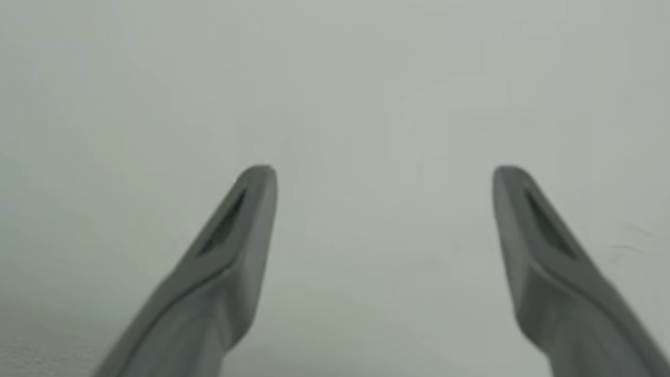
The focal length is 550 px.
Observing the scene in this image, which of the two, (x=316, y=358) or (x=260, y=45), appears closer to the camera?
(x=260, y=45)

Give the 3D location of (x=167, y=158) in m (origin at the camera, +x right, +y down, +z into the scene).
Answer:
(-0.161, -0.031, 0.541)

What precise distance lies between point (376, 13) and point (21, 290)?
457 mm

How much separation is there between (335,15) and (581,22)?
0.735 feet

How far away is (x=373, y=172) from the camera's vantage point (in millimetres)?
538

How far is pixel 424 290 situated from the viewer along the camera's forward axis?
1.899ft

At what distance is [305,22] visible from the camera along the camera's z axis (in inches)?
19.36

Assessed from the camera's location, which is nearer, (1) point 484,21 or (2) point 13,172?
(1) point 484,21

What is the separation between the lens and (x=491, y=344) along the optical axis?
0.599m

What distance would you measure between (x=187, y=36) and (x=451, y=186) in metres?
0.287

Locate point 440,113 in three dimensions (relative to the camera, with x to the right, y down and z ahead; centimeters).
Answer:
(10.0, -7.2, 51.4)

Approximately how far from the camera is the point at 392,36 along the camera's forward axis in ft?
1.613

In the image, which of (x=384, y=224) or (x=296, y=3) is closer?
(x=296, y=3)

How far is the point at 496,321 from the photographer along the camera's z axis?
23.20 inches

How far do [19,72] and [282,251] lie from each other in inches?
11.73

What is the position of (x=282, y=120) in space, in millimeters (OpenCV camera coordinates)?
(-50, -66, 523)

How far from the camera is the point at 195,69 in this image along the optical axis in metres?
0.511

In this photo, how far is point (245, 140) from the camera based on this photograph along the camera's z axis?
1.744 feet

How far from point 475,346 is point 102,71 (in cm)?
47.0

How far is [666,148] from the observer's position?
0.508 meters
